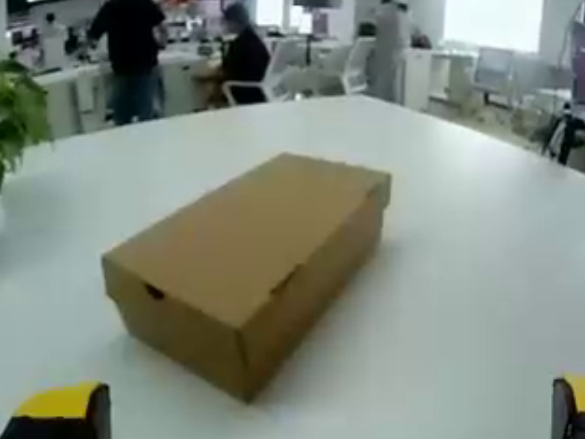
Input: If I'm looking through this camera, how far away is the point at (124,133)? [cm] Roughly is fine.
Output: Approximately 99 centimetres
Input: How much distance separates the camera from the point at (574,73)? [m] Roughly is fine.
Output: Approximately 0.74 metres
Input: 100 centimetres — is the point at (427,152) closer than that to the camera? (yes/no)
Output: Yes
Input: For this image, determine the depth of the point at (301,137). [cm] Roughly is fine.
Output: Approximately 90 centimetres
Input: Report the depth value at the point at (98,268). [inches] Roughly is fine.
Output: Approximately 18 inches
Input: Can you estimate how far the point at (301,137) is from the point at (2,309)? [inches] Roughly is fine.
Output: Approximately 28 inches
